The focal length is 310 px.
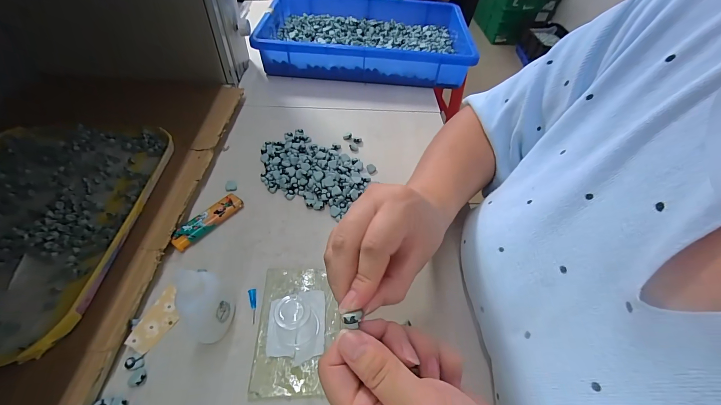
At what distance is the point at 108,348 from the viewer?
23.6 centimetres

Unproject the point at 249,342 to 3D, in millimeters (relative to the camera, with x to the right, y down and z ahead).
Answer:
(-92, 117, 256)

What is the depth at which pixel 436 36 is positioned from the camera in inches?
24.59

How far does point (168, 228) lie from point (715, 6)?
437 millimetres

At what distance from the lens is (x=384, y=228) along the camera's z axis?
0.182 m

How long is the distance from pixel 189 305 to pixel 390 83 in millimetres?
465

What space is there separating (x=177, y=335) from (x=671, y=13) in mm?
416

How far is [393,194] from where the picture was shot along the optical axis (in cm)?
20.0

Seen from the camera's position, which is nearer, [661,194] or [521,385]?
[661,194]

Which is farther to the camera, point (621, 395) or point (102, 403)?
point (102, 403)

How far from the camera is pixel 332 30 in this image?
624 millimetres

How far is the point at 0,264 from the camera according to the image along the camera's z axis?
0.873 ft

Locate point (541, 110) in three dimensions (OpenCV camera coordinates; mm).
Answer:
(164, -84, 278)

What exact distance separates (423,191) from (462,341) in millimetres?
132

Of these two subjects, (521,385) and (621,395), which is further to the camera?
(521,385)

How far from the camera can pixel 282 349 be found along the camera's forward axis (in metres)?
0.249

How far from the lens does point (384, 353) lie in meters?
0.165

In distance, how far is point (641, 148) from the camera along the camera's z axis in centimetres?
18.2

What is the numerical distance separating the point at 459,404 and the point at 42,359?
0.298 metres

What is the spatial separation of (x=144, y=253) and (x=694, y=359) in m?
0.387

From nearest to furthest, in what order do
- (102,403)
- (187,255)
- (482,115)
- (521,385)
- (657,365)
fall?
(657,365) → (521,385) → (102,403) → (187,255) → (482,115)

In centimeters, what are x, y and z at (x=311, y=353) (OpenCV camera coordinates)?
(-4.0, 12.3, 24.9)

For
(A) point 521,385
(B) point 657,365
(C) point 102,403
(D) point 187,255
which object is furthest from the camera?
(D) point 187,255
